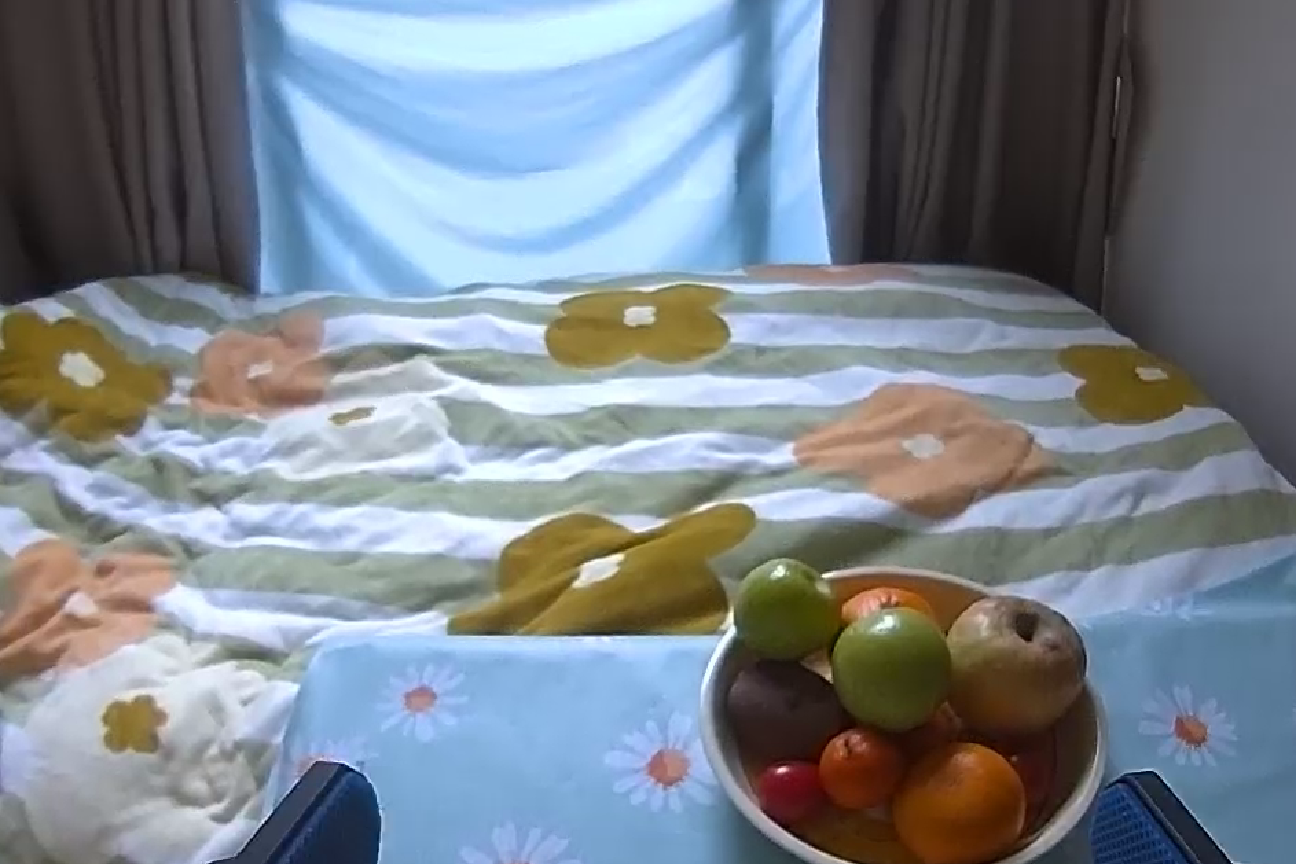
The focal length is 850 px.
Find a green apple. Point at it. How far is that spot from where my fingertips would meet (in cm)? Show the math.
Where the fingertips would meet: at (738, 749), depth: about 13.1 cm
Green apple: at (891, 666), depth: about 35.8 cm
Forward = object depth - fingertip depth = 35.8 - 13.1 = 22.7 cm
Right of the fingertips: about 6.5 cm
Down from the fingertips: about 2.5 cm
Straight-line distance = sqrt(forward^2 + right^2 + down^2) = sqrt(22.7^2 + 6.5^2 + 2.5^2) = 23.7 cm
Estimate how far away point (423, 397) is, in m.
1.017
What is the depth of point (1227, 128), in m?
1.049
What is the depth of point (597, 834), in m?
0.372
